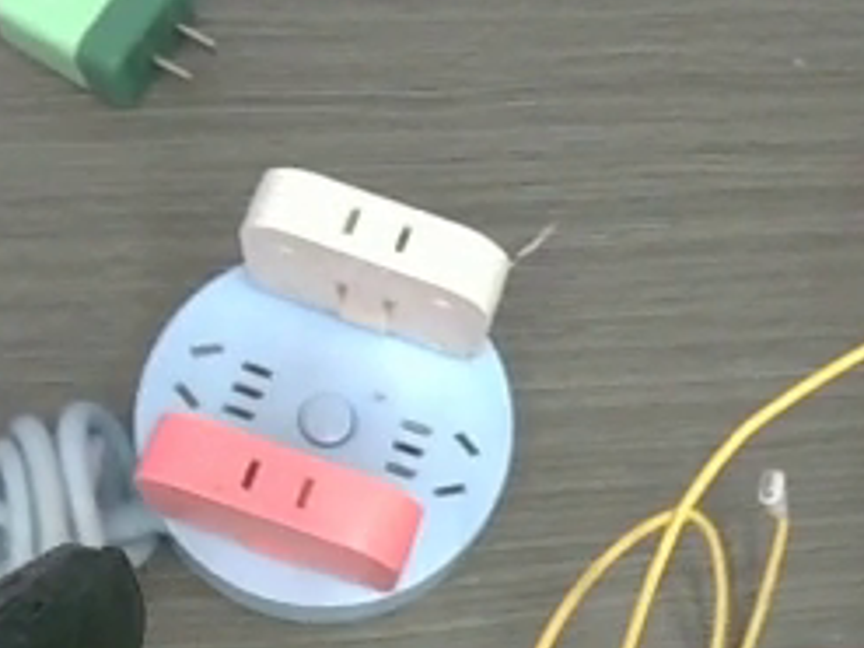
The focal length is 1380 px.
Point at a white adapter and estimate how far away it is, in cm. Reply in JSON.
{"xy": [365, 257], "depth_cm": 32.0}
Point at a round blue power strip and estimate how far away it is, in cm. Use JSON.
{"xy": [411, 415], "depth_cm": 36.9}
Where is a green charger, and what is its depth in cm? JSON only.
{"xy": [85, 1], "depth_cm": 39.0}
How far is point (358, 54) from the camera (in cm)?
42.7
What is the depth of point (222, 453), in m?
0.302
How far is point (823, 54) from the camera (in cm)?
44.8
